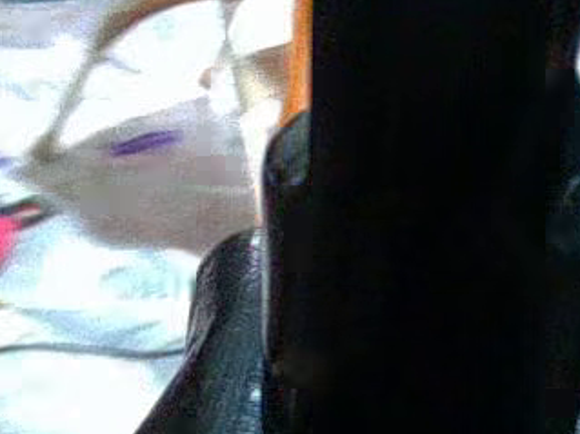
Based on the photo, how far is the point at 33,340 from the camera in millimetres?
1140

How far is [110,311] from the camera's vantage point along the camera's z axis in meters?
1.208

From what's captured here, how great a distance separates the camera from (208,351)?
0.068 meters

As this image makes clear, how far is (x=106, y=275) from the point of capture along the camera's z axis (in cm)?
127.5

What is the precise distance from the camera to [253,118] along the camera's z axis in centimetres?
122.2
